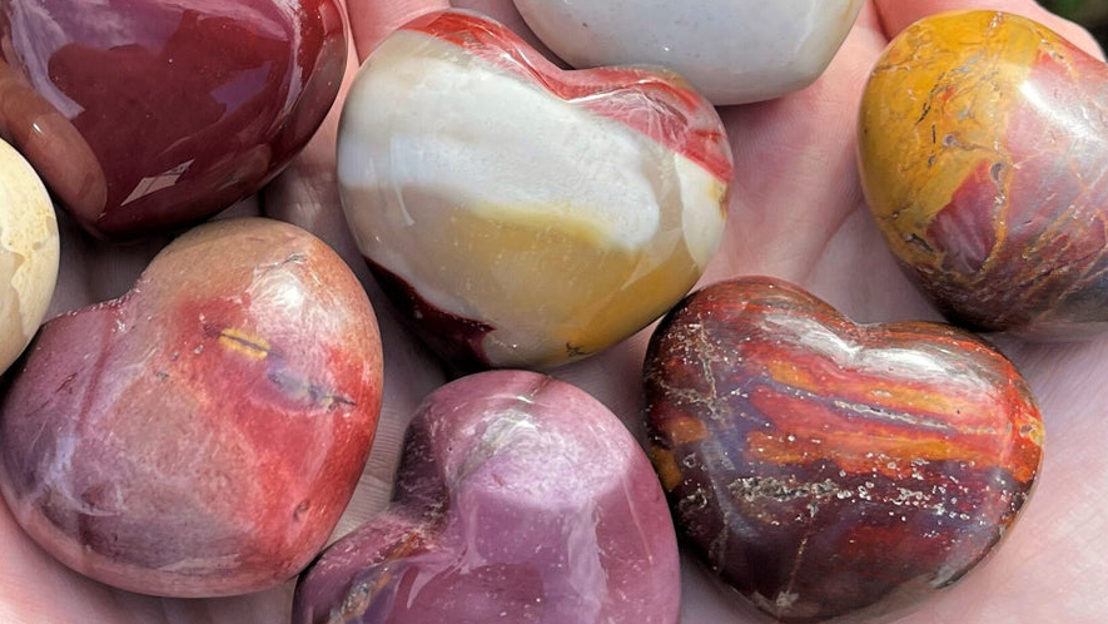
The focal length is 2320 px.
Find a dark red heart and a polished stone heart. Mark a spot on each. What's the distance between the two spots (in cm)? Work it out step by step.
Dark red heart: at (835, 449), depth ≈ 25.6 cm
Polished stone heart: at (496, 592), depth ≈ 24.7 cm
Gap in the image plane ≈ 4.0 cm
Depth gap = 25.6 − 24.7 = 0.9 cm
Straight-line distance = √(gap in the image plane² + depth gap²) = √(4.0² + 0.9²) = 4.1 cm
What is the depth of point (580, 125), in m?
0.263
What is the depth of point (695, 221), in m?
0.268
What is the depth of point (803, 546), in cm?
25.6
